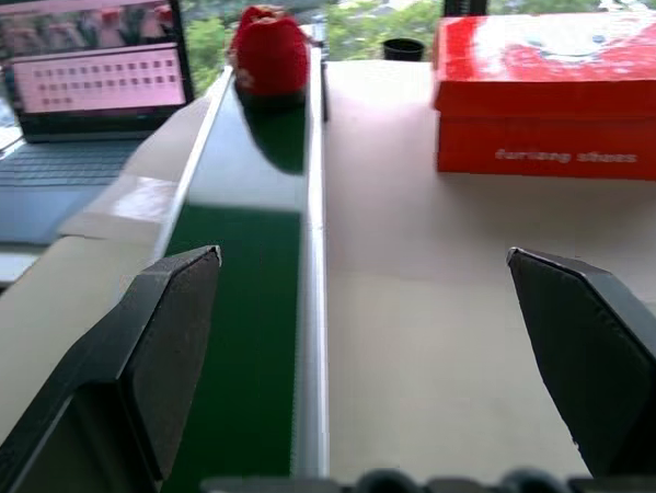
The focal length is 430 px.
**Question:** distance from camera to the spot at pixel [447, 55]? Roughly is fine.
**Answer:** 347 millimetres.

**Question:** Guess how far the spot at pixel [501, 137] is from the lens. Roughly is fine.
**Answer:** 326 millimetres.

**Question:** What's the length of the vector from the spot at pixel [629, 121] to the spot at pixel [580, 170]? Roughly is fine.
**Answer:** 47 millimetres.

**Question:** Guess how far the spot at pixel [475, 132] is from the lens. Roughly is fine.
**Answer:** 327 millimetres.

